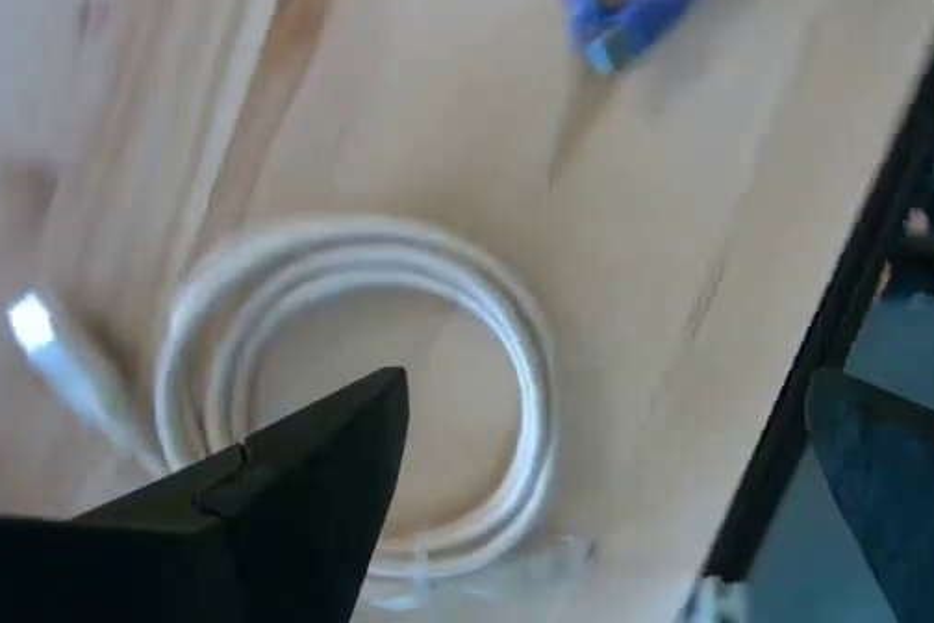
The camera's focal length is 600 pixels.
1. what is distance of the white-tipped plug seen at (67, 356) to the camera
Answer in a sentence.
The picture puts the white-tipped plug seen at (67, 356) at a depth of 7.5 in.
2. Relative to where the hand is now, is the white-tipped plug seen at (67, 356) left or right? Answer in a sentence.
In this image, the white-tipped plug seen at (67, 356) sits on the gripper's left.
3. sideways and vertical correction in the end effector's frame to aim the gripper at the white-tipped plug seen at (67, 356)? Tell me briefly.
It's 6.5 in left and 1.1 in down.
